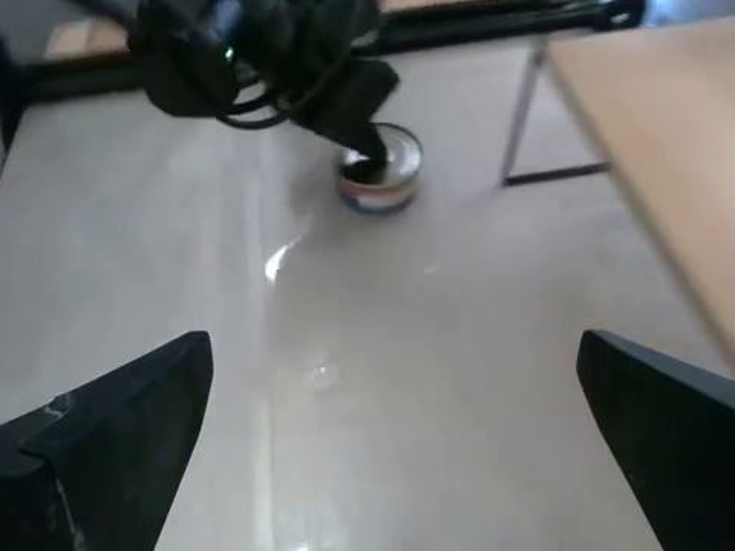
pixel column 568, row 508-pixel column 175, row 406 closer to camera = pixel column 175, row 406
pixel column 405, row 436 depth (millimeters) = 360
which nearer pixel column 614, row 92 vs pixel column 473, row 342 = pixel column 614, row 92
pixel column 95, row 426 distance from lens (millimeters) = 66
